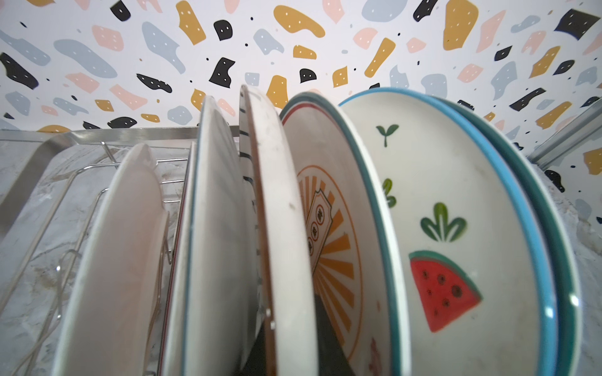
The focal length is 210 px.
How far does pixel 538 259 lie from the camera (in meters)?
0.063

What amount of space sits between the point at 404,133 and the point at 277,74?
0.824ft

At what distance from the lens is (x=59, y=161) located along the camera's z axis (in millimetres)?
303

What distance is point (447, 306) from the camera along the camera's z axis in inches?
3.69

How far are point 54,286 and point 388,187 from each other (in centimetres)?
33.1

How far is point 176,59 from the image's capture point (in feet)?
0.940

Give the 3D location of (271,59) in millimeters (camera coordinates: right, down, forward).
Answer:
(-35, -166, 294)

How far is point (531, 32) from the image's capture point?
28.3 cm

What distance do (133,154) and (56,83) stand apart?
13.74 inches

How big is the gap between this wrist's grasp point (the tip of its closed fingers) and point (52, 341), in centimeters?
25.7

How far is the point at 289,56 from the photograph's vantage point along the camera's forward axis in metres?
0.292

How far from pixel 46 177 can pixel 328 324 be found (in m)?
0.415

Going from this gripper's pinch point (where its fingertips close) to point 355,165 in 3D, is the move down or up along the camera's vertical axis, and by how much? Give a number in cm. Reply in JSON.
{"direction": "up", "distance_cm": 5.7}

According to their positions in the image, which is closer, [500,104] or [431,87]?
[431,87]

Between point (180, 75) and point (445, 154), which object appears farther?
point (180, 75)

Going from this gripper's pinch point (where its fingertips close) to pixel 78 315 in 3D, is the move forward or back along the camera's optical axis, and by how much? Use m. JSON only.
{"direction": "back", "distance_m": 0.031}

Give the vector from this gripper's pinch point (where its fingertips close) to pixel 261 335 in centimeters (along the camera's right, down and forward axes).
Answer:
(-1.0, -0.5, -2.6)

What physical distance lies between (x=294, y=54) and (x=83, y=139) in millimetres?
353

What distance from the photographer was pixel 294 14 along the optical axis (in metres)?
0.256

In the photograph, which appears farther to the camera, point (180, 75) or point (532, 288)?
point (180, 75)

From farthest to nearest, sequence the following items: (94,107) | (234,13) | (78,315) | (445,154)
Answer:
(94,107), (234,13), (445,154), (78,315)

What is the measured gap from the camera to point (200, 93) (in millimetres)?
325

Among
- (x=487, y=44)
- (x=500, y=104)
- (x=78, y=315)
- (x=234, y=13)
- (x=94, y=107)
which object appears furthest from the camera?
(x=500, y=104)

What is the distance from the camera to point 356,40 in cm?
28.1

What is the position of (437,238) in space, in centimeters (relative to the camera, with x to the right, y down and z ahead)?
(6.4, 2.2, 9.6)

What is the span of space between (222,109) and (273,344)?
35.2 centimetres

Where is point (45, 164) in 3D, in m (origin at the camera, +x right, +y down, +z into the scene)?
(-0.355, -0.030, 0.298)
